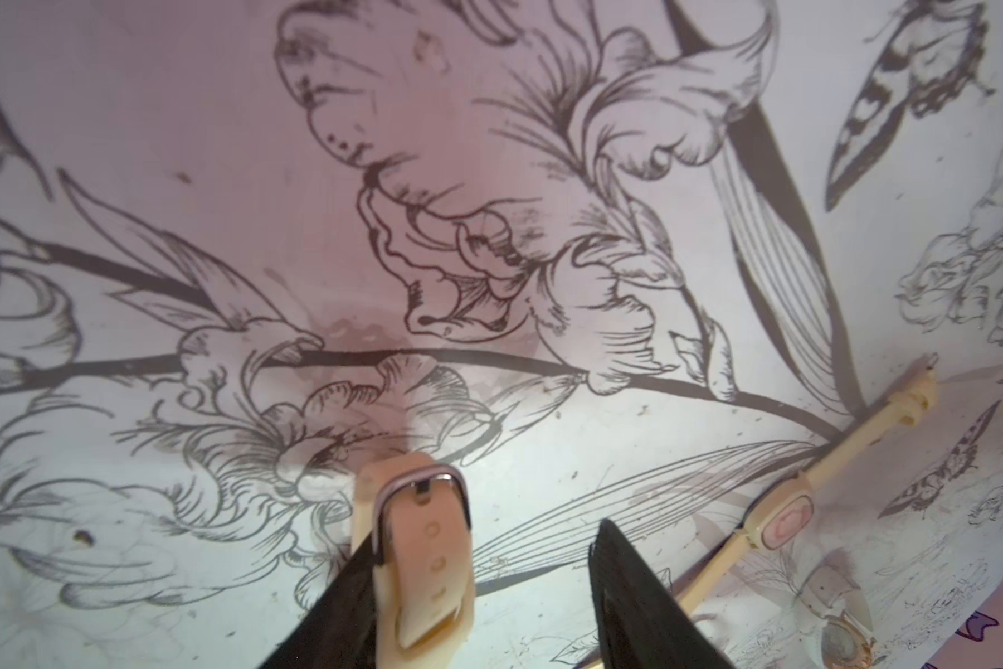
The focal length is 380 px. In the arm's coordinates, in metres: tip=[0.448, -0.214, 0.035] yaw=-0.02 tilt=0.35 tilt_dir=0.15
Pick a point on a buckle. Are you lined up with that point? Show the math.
Buckle: at (418, 483)
Spot straight below the gripper: (476, 477)
Offset right in the picture ≈ -0.018 m
Offset up in the picture ≈ 0.019 m
Picture right, in the arm's axes = (cos(yaw), sin(yaw)) = (cos(-0.02), sin(-0.02)) = (1.000, -0.020)
Picture up, in the arm's axes = (-sin(yaw), cos(yaw)) = (0.020, 1.000)
Move = offset right × picture right + offset up × picture up = -0.018 × (1.000, -0.020) + 0.019 × (0.020, 1.000) = (-0.018, 0.019) m
Target = tip + move = (0.448, -0.214) + (-0.018, 0.019) = (0.430, -0.195) m
Distance to move = √((-0.018)² + 0.019²) = 0.026 m
Lined up (within 0.02 m)? 0.026 ≥ 0.02, so no
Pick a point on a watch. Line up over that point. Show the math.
Watch: at (424, 551)
Spot straight below the gripper: (476, 477)
Offset right in the picture ≈ -0.019 m
Offset up in the picture ≈ 0.010 m, after correcting for the viewing angle (in raw pixels, the point is below the landing spot)
Picture right, in the arm's axes = (cos(yaw), sin(yaw)) = (cos(-0.02), sin(-0.02)) = (1.000, -0.020)
Picture up, in the arm's axes = (-sin(yaw), cos(yaw)) = (0.020, 1.000)
Move = offset right × picture right + offset up × picture up = -0.019 × (1.000, -0.020) + 0.010 × (0.020, 1.000) = (-0.019, 0.010) m
Target = tip + move = (0.448, -0.214) + (-0.019, 0.010) = (0.429, -0.204) m
Distance to move = √((-0.019)² + 0.010²) = 0.021 m
Lined up before moving (within 0.02 m)? 0.021 ≥ 0.02, so no
